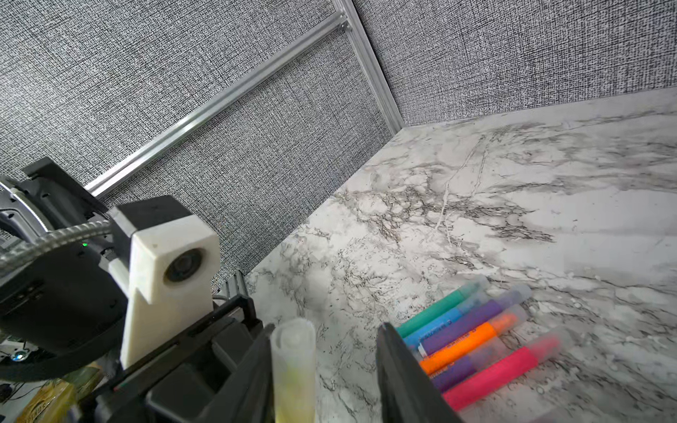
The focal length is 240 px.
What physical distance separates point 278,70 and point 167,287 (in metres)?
0.72

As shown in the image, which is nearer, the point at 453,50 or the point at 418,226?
the point at 418,226

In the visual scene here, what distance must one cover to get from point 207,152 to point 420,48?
66.0cm

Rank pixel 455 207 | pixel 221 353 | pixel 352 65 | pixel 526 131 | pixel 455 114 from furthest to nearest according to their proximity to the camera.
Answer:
pixel 352 65 > pixel 455 114 > pixel 526 131 > pixel 455 207 > pixel 221 353

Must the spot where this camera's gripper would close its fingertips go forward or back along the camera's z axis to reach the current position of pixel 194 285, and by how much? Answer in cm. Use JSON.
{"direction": "forward", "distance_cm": 2.7}

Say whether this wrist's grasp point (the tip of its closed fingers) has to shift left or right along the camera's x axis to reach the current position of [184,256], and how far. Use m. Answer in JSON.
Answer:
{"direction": "left", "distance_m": 0.069}

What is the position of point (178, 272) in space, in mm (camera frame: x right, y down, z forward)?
(-72, 30, 113)

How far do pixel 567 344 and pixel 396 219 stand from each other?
293mm

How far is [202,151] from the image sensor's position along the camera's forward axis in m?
0.64

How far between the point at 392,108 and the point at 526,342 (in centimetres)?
77.0

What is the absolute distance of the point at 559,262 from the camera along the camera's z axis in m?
0.26

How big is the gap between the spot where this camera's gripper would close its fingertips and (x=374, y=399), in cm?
23.6

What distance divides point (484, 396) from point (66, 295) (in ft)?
1.09

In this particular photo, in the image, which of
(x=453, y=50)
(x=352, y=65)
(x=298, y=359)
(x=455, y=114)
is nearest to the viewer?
(x=298, y=359)

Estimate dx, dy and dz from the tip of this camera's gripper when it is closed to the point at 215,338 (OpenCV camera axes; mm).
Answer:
(-69, 23, 46)

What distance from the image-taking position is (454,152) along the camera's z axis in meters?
0.54

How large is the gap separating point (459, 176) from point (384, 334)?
45.4 cm

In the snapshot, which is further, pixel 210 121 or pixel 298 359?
pixel 210 121

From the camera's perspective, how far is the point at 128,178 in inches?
22.43

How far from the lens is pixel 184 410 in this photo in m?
0.11

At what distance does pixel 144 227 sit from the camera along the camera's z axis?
0.344ft

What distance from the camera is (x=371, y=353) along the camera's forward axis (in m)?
0.31

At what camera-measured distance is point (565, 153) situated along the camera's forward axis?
0.36 meters

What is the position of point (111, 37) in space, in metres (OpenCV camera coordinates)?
(-0.496, -0.356, 0.535)

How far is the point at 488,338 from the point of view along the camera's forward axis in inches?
9.56

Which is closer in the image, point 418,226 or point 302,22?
point 418,226

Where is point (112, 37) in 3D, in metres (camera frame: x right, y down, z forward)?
(-0.494, -0.356, 0.536)
